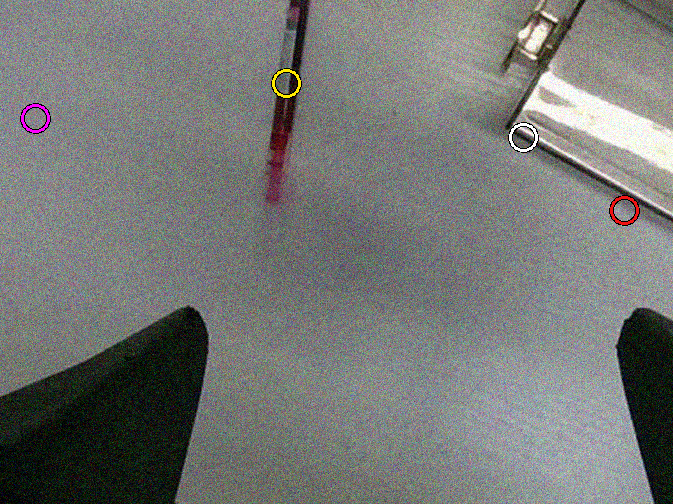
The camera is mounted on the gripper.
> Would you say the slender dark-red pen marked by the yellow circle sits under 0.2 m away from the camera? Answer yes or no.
no
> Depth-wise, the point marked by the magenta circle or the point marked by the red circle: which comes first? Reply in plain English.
From the camera's viewpoint, the closer of the point marked by the magenta circle and the point marked by the red circle is the point marked by the red circle.
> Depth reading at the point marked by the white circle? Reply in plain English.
Along the camera's viewing axis, the point marked by the white circle is 0.314 m out.
